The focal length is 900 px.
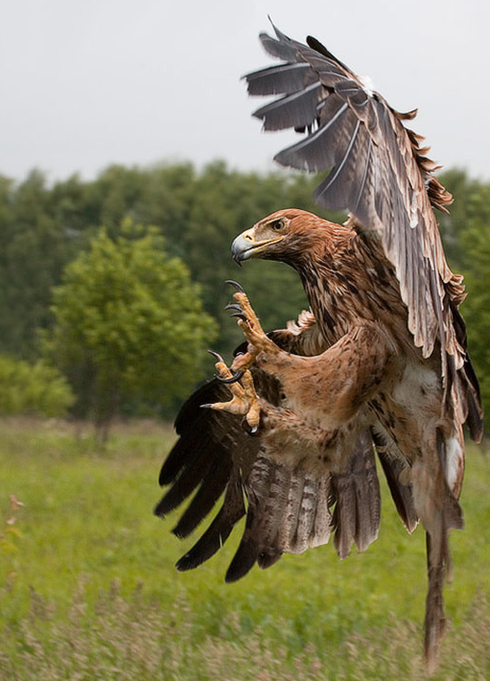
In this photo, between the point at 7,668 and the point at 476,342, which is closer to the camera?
the point at 7,668

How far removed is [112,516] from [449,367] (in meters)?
10.9

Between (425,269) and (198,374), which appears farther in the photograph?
(198,374)

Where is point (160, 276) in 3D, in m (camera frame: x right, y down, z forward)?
(-1.74, -1.31, 18.60)

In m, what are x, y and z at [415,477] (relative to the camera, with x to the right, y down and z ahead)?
(0.42, 0.34, 2.22)

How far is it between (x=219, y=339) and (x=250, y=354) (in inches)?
705

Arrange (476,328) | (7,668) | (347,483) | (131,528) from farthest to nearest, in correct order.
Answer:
(476,328)
(131,528)
(7,668)
(347,483)

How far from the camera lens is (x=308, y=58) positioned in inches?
71.0

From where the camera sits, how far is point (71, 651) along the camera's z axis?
6.43 meters

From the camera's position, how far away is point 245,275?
1457 cm

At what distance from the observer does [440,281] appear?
2033mm

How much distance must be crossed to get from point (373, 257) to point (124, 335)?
16.4 m

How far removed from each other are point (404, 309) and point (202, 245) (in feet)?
69.0

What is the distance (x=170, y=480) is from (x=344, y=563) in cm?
786

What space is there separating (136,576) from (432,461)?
24.5 feet

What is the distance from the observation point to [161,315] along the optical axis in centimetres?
1798

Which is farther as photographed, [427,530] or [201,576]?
[201,576]

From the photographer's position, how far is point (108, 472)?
52.1ft

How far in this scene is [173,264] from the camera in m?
18.9

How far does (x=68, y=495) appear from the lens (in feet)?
45.0

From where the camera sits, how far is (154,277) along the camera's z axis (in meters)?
18.8

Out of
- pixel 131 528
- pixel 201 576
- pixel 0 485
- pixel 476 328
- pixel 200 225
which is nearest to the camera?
pixel 201 576

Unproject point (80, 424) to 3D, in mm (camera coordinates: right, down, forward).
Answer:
(-3761, 1913, 20571)
